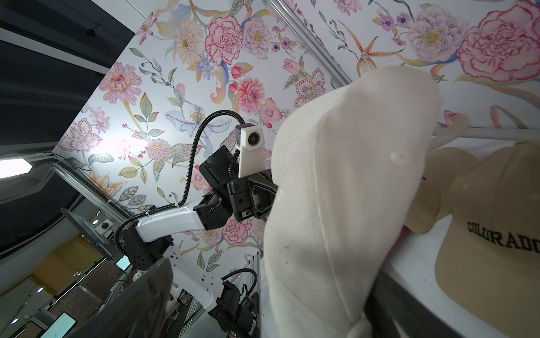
To center on the cream baseball cap at (488, 258), the arm must translate right.
Projected onto the approach axis, the distance from the fingertips to the cream baseball cap at (488, 258) comes to twelve centimetres.
